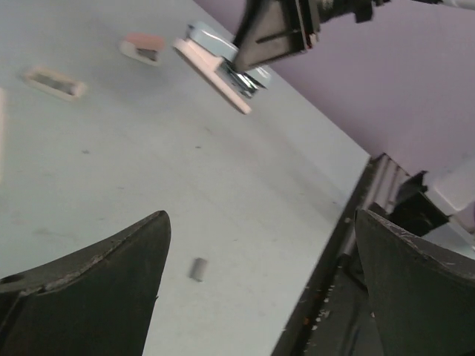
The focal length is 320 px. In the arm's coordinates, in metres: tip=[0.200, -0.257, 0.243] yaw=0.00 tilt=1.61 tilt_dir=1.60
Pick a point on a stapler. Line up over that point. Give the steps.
Stapler: at (214, 62)
Spot straight below the gripper: (145, 344)
Offset right in the image ≈ -0.027 m (as if seen from straight overhead; perspective puts the point's pixel right of the landing spot)
Offset up in the image ≈ 0.217 m
Image right, in the arm's axes = (cos(yaw), sin(yaw)) = (cos(0.00), sin(0.00)) = (1.000, 0.000)
Image up, in the arm's axes = (-sin(yaw), cos(yaw)) = (0.000, 1.000)
Move = offset right × image right + offset up × image up = -0.027 × (1.000, 0.000) + 0.217 × (0.000, 1.000) = (-0.027, 0.217) m
New position = tip + move = (0.200, -0.257) + (-0.027, 0.217) = (0.173, -0.040) m
Distance to move = √((-0.027)² + 0.217²) = 0.219 m
Lined up to begin with (within 0.02 m)? 0.219 ≥ 0.02, so no
